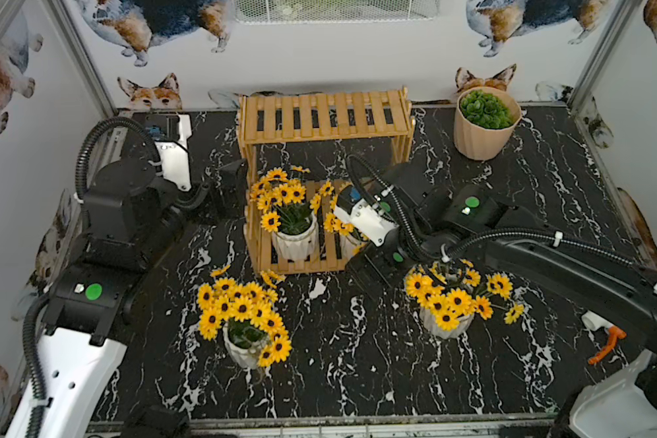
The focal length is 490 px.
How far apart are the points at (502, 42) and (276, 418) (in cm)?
91.6
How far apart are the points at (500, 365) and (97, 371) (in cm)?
67.1
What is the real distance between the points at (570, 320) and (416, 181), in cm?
51.5
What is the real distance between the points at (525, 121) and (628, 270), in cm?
80.0
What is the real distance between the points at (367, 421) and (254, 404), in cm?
18.7
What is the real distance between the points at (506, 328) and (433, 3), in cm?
62.8
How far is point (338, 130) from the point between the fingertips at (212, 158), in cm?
22.9
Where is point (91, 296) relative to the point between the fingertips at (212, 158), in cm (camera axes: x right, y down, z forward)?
-6.1, 12.5, -22.8
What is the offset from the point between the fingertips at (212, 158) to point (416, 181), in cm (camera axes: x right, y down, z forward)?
26.9, 2.7, -8.2
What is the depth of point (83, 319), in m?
0.45
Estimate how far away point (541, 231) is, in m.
0.52
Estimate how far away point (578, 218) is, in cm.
103.9
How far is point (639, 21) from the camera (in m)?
1.04
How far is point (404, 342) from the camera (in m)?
0.87
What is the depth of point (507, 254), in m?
0.52
